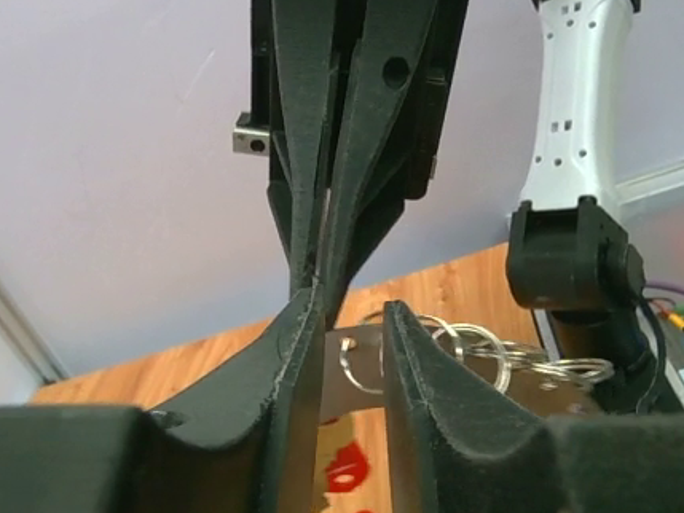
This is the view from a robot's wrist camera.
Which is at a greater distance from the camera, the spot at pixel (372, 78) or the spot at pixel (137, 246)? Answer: The spot at pixel (137, 246)
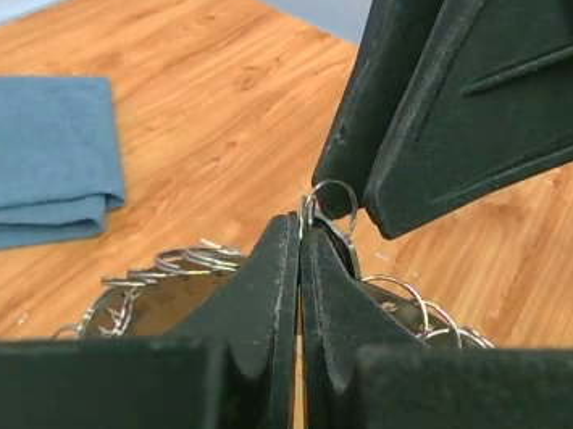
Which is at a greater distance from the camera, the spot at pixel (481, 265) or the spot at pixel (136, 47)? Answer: The spot at pixel (136, 47)
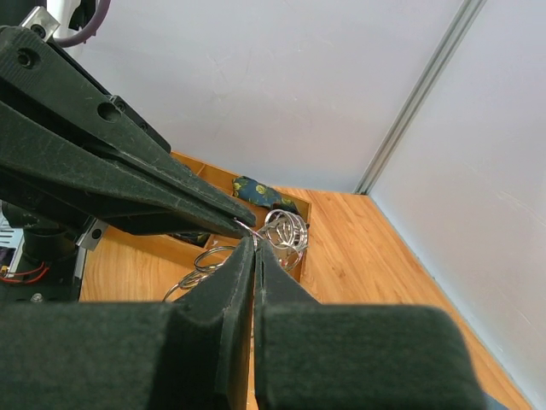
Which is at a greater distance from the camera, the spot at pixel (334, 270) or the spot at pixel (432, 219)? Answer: The spot at pixel (432, 219)
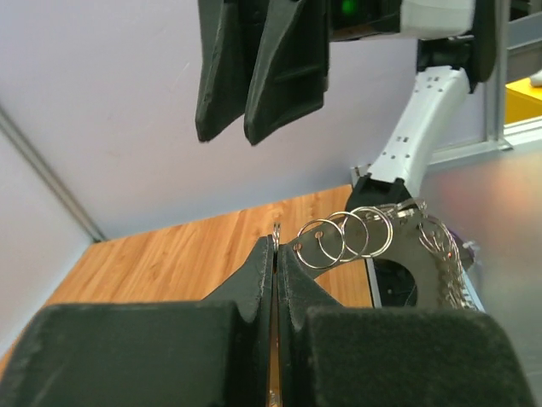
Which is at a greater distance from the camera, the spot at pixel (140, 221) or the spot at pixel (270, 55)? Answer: The spot at pixel (140, 221)
